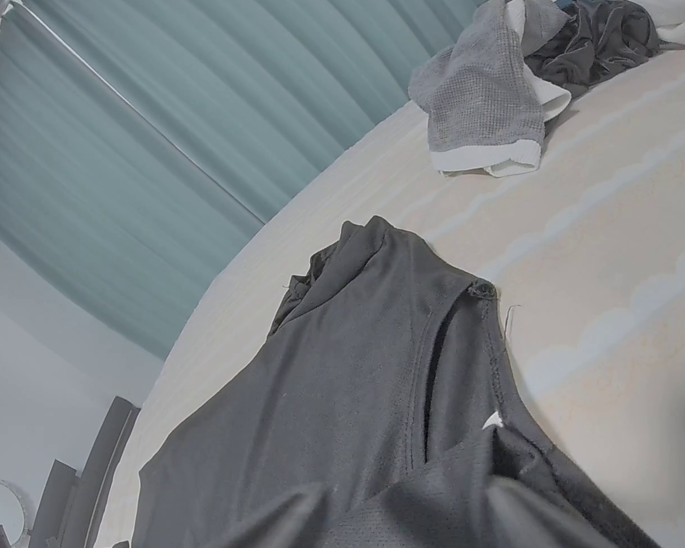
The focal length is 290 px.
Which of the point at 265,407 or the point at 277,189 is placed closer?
the point at 265,407

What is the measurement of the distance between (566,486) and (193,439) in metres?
0.400

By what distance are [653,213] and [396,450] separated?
0.182 meters

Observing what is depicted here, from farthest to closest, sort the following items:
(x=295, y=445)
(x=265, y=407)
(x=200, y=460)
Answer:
(x=200, y=460), (x=265, y=407), (x=295, y=445)

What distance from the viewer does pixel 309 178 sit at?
4.934 feet

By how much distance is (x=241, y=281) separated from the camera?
79.1 centimetres

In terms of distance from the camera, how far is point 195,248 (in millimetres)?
1736

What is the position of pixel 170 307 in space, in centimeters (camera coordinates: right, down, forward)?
(-123.8, 19.2, 199.3)

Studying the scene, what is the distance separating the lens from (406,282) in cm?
20.0

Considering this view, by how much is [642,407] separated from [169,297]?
2305 mm

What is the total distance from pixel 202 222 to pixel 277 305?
4.808 feet

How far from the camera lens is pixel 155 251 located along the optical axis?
69.15 inches

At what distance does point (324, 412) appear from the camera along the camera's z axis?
17.8 centimetres

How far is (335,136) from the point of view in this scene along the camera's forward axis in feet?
4.547

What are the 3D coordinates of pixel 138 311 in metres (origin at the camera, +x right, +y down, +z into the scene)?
(-1.553, 0.213, 2.022)

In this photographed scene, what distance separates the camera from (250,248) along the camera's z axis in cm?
117.5

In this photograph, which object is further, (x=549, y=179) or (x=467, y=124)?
(x=467, y=124)

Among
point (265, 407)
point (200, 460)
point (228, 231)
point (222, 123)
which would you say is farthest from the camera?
point (228, 231)

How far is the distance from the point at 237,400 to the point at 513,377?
0.285 m

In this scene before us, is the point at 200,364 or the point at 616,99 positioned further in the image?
the point at 200,364

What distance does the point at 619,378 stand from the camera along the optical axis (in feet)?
0.239

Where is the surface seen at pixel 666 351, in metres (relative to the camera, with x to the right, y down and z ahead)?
(0.117, 0.022, 0.064)

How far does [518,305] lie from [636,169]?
12.7 centimetres
